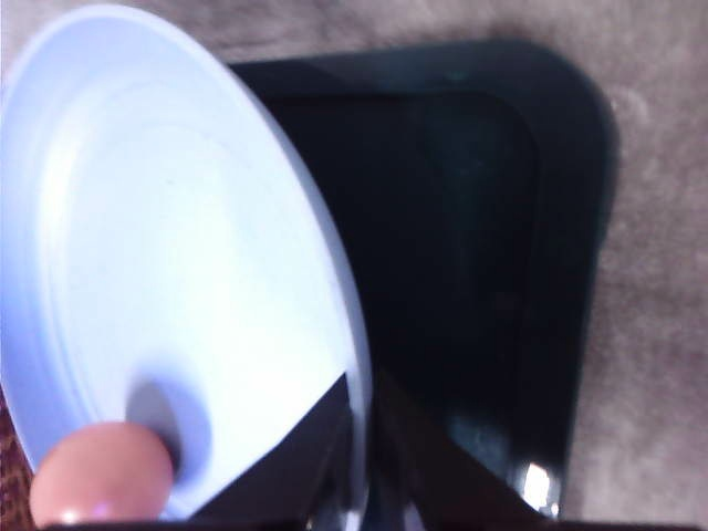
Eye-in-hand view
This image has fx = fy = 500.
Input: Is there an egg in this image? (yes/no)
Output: Yes.
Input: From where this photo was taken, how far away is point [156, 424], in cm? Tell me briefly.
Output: Looks like 19.1 cm.
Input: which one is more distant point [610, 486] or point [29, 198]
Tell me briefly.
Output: It's point [29, 198].
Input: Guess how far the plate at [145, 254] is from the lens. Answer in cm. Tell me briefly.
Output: About 17.7 cm from the camera.
